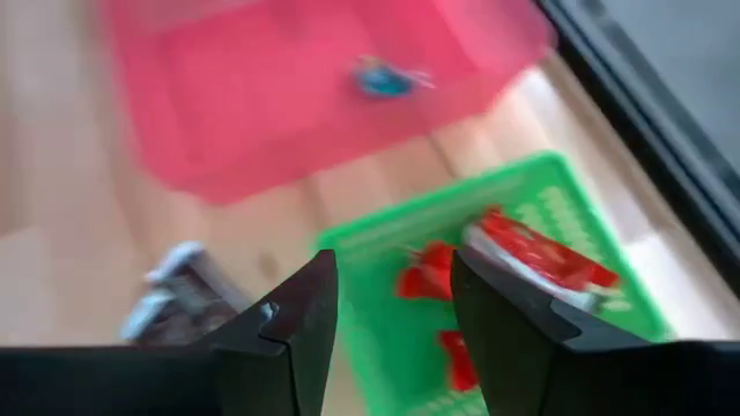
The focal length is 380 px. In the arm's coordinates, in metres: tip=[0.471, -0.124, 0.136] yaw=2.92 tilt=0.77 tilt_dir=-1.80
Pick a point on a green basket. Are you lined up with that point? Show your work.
Green basket: at (389, 324)
Where the gripper would land if lowered straight down: (384, 321)
Error right in the picture: about 0.003 m
Error up in the picture: about -0.001 m
Picture right, in the arm's axes = (cos(yaw), sin(yaw)) = (cos(2.92), sin(2.92)) = (-0.976, 0.220)
Picture up, in the arm's axes = (-sin(yaw), cos(yaw)) = (-0.220, -0.976)
Move = error right * picture right + error up * picture up = 0.003 * (-0.976, 0.220) + (-0.001) * (-0.220, -0.976) = (-0.003, 0.002) m
New position = tip + move = (0.471, -0.124) + (-0.003, 0.002) = (0.468, -0.122) m
Distance to move = sqrt((-0.003)^2 + 0.002^2) = 0.004 m
Lined up (within 0.02 m)? 0.004 < 0.02, so yes
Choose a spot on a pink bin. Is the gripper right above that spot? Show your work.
Pink bin: at (252, 113)
Where the gripper would land if lowered straight down: (384, 321)
Error right in the picture: about -0.095 m
Error up in the picture: about 0.146 m
Picture right, in the arm's axes = (cos(yaw), sin(yaw)) = (cos(2.92), sin(2.92)) = (-0.976, 0.220)
Picture up, in the arm's axes = (-sin(yaw), cos(yaw)) = (-0.220, -0.976)
Move = error right * picture right + error up * picture up = -0.095 * (-0.976, 0.220) + 0.146 * (-0.220, -0.976) = (0.061, -0.163) m
New position = tip + move = (0.471, -0.124) + (0.061, -0.163) = (0.532, -0.287) m
Distance to move = sqrt(0.061^2 + (-0.163)^2) = 0.174 m
Lined up (within 0.02 m)? 0.174 >= 0.02, so no
